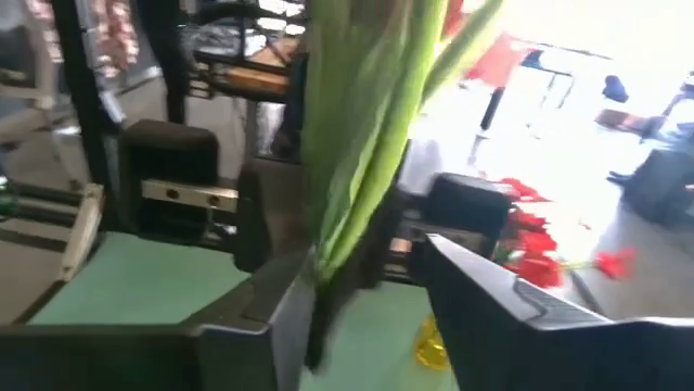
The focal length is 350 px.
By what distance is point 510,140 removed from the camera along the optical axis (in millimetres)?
3870

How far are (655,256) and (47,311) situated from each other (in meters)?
3.250

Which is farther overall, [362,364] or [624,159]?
[624,159]

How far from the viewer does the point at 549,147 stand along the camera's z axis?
3910 millimetres

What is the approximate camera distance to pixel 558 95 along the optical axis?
13.223ft

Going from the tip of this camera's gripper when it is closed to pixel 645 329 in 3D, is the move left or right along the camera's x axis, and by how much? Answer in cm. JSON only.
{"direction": "right", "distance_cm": 2.3}

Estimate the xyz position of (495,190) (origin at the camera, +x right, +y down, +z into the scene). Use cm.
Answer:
(7.0, -0.1, 16.5)

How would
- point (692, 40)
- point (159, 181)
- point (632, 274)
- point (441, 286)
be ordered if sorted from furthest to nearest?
point (692, 40) > point (632, 274) > point (159, 181) > point (441, 286)

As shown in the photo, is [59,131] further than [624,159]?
No

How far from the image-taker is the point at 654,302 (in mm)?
2041

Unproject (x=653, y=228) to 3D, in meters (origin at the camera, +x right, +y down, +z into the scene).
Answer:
(2.445, 0.287, 2.755)

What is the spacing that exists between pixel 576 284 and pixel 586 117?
289.0 cm

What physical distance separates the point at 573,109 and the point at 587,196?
5.057 ft

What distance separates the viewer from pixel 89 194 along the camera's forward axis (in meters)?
0.577

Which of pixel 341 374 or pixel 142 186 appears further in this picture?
pixel 341 374

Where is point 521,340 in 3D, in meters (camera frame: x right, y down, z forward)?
(0.030, 0.025, 0.060)

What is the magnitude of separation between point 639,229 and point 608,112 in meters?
1.917

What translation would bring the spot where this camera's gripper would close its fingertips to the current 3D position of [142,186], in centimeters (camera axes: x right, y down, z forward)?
(-10.9, -2.2, 6.1)

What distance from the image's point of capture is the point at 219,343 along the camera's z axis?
0.132 ft

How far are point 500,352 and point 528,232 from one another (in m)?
0.319

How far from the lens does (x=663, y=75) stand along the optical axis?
3.688 metres

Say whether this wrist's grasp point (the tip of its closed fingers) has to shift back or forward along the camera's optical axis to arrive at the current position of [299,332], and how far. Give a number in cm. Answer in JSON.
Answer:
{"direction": "back", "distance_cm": 2.9}

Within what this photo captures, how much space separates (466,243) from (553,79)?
15.136ft

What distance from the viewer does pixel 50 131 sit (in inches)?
93.93

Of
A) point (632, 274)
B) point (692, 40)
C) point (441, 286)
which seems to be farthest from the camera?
point (692, 40)

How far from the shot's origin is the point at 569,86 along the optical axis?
3964 mm

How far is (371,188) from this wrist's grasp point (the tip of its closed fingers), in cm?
2.0
